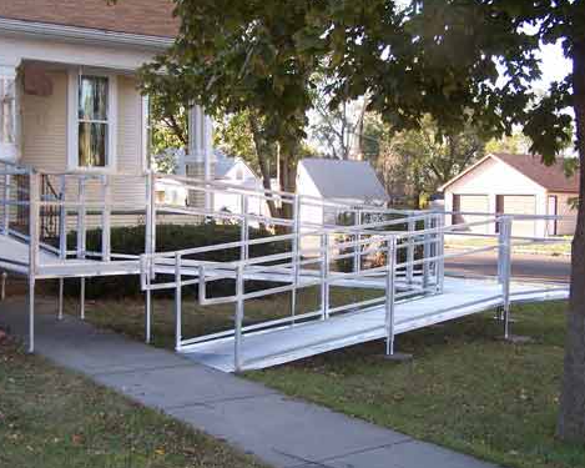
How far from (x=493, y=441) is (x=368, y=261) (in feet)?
38.7

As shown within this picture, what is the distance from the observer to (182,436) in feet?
21.2

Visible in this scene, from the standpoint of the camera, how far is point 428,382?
8771 mm

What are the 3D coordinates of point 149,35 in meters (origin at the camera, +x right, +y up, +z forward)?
(-2.24, 3.09, 14.15)

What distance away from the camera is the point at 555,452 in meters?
6.59

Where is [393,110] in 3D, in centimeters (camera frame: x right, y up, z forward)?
(75, 92, 680)

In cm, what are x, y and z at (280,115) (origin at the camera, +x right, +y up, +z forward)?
(-11, 103, 789)

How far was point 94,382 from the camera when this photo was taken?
7917 millimetres

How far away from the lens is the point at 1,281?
12595 mm

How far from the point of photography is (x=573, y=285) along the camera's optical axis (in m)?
6.87

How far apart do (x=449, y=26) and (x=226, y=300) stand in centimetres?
344

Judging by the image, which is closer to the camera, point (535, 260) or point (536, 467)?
point (536, 467)

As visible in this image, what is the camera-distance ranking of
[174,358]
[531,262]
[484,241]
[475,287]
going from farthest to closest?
[484,241]
[531,262]
[475,287]
[174,358]

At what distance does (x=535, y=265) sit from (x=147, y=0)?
16.2 m

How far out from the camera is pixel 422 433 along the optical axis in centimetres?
694

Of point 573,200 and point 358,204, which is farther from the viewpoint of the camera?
point 358,204

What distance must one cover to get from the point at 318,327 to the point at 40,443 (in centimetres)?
453

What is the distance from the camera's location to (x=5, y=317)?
11.0m

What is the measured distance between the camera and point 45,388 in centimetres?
773

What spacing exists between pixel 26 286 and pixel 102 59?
3681mm

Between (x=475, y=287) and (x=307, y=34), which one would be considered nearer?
(x=307, y=34)

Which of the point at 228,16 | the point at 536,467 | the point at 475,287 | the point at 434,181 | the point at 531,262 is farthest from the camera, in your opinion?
the point at 434,181

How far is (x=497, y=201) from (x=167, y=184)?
4036 centimetres
